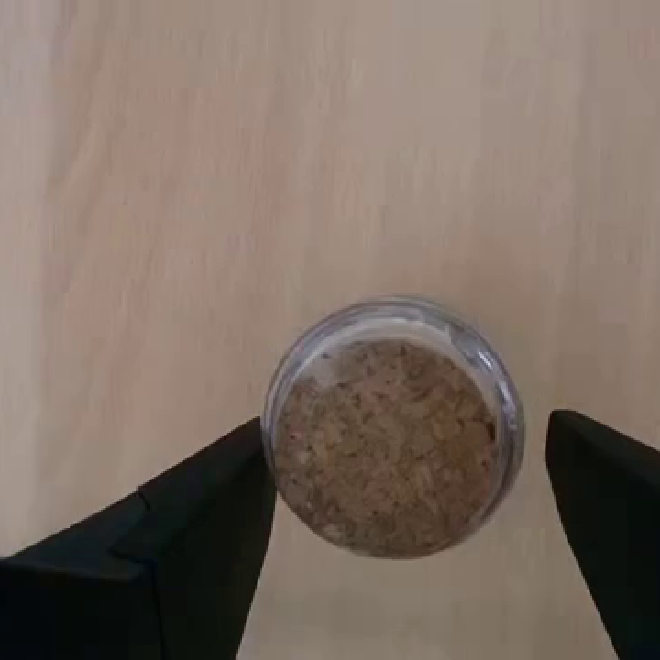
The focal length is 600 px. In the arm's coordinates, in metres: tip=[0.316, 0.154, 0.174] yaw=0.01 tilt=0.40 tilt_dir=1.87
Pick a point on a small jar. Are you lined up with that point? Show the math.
Small jar: pixel (409, 327)
Where the gripper would land: (422, 439)
Offset right in the picture: about -0.001 m
Offset up in the picture: about 0.019 m
Picture right, in the arm's axes = (cos(yaw), sin(yaw)) = (cos(0.01), sin(0.01)) = (1.000, 0.010)
Picture up, in the arm's axes = (-sin(yaw), cos(yaw)) = (-0.010, 1.000)
Move = offset right * picture right + offset up * picture up = -0.001 * (1.000, 0.010) + 0.019 * (-0.010, 1.000) = (-0.001, 0.019) m
Goal = tip + move = (0.316, 0.154) + (-0.001, 0.019) = (0.315, 0.173) m
Length of the move = sqrt((-0.001)^2 + 0.019^2) = 0.019 m
Lined up (within 0.02 m)? 0.019 < 0.02, so yes
